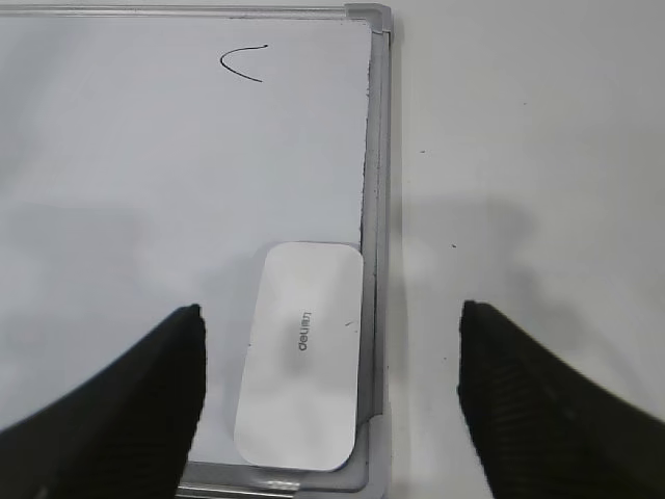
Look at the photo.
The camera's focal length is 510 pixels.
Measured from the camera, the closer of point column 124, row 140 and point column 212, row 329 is point column 212, row 329.
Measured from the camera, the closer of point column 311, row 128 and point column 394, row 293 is point column 394, row 293.
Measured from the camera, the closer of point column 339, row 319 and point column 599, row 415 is point column 599, row 415.
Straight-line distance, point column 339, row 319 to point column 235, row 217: 12.9 cm.
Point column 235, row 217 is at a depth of 37.5 cm.
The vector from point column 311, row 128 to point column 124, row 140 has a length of 15.5 cm.
